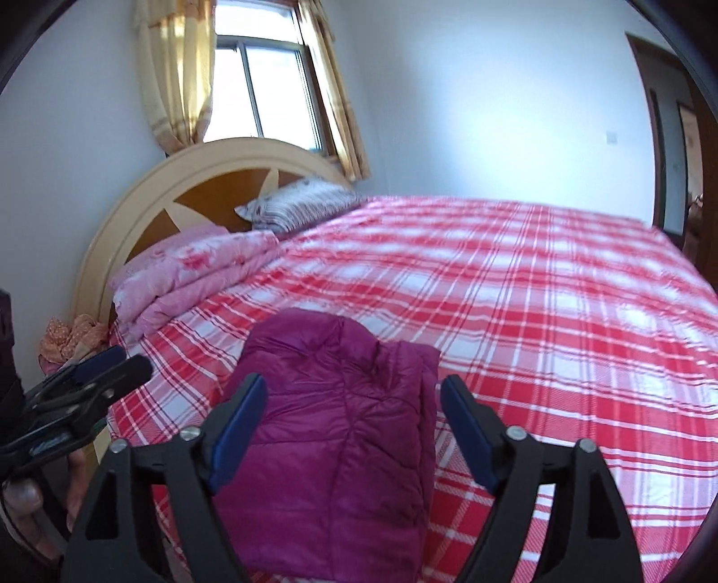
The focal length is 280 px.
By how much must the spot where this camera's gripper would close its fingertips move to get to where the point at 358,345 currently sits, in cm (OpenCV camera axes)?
(0.8, 0.5, 16.5)

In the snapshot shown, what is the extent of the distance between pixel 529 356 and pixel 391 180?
2.295 metres

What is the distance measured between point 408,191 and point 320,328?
2252 millimetres

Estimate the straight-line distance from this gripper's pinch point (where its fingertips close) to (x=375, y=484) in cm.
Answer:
11.5

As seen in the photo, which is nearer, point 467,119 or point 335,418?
point 335,418

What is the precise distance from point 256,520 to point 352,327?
0.225 m

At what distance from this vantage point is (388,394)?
24.3cm

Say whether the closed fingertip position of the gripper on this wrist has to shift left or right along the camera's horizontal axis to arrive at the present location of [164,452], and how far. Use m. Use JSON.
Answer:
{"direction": "left", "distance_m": 0.061}

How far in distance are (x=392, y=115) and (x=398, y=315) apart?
2.207 meters

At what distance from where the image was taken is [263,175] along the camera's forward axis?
4.090 ft

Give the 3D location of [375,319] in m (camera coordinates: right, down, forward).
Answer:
(0.043, 0.023, 0.465)

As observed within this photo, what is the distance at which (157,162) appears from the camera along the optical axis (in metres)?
0.863

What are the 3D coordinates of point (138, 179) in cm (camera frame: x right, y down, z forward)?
(-91.0, -54.8, 81.8)

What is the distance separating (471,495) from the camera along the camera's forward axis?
0.199 metres

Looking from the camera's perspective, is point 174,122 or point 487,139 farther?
point 487,139

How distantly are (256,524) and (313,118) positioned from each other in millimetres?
2075

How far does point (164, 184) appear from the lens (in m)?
0.861

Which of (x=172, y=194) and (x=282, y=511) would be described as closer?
(x=282, y=511)

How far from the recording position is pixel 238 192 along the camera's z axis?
1.164 m

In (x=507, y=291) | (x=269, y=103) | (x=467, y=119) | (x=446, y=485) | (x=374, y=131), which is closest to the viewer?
(x=446, y=485)

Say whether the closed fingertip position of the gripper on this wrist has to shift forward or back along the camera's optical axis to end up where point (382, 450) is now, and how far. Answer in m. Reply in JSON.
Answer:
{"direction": "forward", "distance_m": 0.070}

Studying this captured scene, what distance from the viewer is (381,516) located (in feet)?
0.546

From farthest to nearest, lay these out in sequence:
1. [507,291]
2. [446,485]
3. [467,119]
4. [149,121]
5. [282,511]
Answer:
[467,119]
[149,121]
[507,291]
[446,485]
[282,511]

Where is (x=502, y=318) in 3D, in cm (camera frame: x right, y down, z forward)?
(24.9, 1.9, 39.8)

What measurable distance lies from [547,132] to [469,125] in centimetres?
62.1

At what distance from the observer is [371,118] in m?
2.013

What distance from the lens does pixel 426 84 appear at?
158.5 cm
